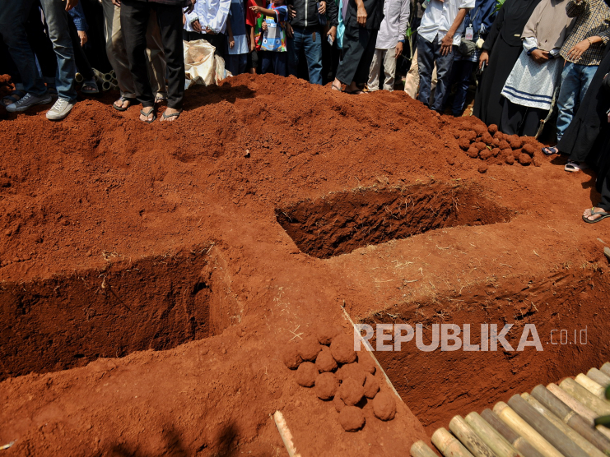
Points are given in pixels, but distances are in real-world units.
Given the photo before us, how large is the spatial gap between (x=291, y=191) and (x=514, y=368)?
306cm

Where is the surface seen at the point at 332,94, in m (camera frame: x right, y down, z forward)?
(0.42, -2.01, 6.34)

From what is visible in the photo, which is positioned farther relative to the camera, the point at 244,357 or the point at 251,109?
the point at 251,109

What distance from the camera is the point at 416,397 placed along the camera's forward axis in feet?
13.6

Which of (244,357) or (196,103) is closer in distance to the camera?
(244,357)

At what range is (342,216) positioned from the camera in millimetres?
5130

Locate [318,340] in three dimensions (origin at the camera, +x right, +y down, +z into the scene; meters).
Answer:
(0.10, 0.82, 3.09)

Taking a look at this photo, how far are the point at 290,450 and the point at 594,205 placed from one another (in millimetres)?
4668

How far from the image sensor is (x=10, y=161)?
4.20 metres

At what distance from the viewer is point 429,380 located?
162 inches

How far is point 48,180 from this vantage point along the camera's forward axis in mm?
4205

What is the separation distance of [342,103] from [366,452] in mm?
4652

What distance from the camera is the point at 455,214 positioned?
5545mm

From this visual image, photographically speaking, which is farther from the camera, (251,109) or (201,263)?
(251,109)

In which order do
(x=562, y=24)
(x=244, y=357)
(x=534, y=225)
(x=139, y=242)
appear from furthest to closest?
(x=562, y=24), (x=534, y=225), (x=139, y=242), (x=244, y=357)

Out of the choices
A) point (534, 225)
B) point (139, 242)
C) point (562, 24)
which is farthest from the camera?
point (562, 24)

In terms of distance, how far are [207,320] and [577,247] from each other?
3.83m

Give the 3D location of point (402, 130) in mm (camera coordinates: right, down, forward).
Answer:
(1383, -1389, 5990)

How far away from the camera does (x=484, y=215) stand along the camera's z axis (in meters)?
5.35

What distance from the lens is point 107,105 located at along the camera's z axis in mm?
5051

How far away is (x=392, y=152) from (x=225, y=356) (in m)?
3.60

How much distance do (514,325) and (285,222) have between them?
258cm

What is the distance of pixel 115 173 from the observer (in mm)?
4435
